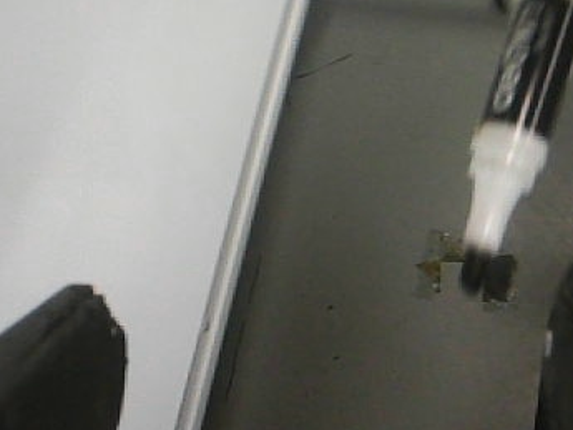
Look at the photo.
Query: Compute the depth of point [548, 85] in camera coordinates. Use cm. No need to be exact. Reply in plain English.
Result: The camera is separated from point [548, 85] by 15 centimeters.
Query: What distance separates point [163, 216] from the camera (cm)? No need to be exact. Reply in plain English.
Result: The camera is separated from point [163, 216] by 44 centimeters.
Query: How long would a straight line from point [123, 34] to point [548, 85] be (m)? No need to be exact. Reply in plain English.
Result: The 3D distance between point [123, 34] and point [548, 85] comes to 0.31 meters.
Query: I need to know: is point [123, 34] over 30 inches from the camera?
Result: No.
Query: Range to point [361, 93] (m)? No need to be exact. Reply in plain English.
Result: The depth of point [361, 93] is 1.19 meters.
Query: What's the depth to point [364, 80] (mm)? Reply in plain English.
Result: Point [364, 80] lies at roughly 1196 millimeters from the camera.
